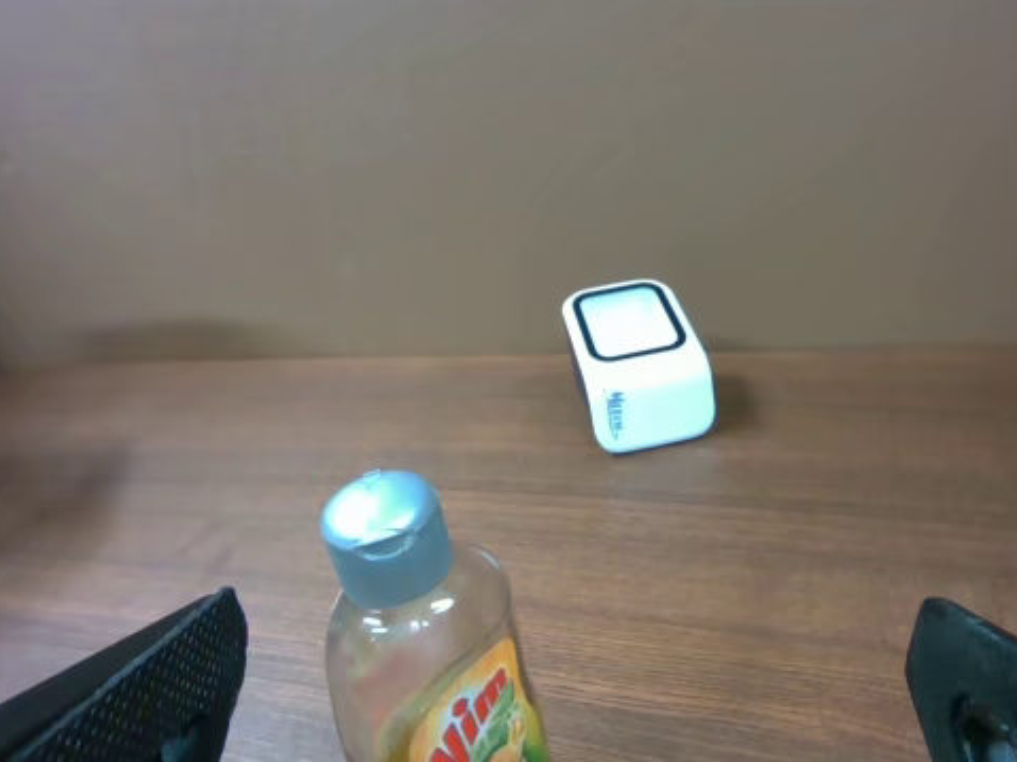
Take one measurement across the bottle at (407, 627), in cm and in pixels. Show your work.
Actual size ≈ 5.2 cm
Endpoints: (327, 646), (510, 604)
Apparent size = √((510 - 327)² + (646 - 604)²) = 188 px
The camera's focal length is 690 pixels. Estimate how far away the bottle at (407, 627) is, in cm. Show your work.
Depth = focal length × actual size / apparent size = 690 × 5.2 / 188 = 19.1 cm
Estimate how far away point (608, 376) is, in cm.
48.3
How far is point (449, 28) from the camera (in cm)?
56.7
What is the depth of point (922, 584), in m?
0.346
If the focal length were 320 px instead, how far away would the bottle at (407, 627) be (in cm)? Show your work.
Depth = focal length × actual size / apparent size = 320 × 5.2 / 188 = 8.9 cm
